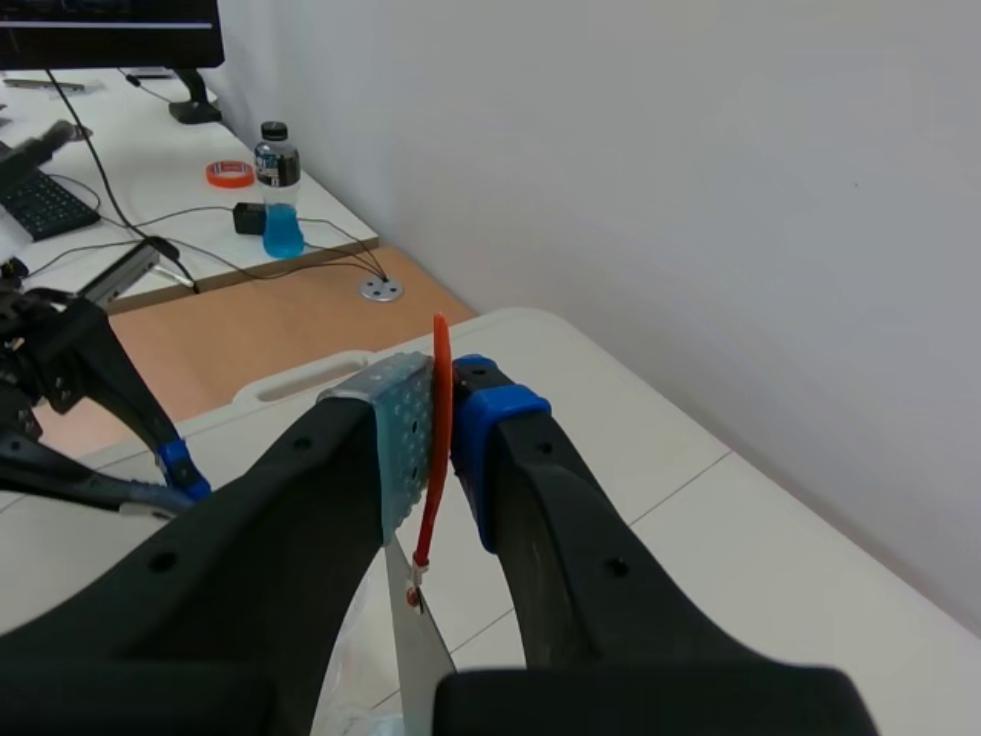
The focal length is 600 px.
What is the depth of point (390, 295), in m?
1.031
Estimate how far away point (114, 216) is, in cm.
107.1
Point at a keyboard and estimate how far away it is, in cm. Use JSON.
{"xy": [42, 206], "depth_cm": 104.1}
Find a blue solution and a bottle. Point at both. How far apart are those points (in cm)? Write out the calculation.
Blue solution: pixel (281, 238), depth ~ 104.9 cm
Bottle: pixel (278, 157), depth ~ 94.1 cm
Offset across the image ~ 11.1 cm
Depth offset = 104.9 - 94.1 = 10.8 cm
Distance = sqrt(offset across the image**2 + depth offset**2) = sqrt(11.1**2 + 10.8**2) = 15.5 cm
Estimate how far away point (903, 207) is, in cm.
50.2
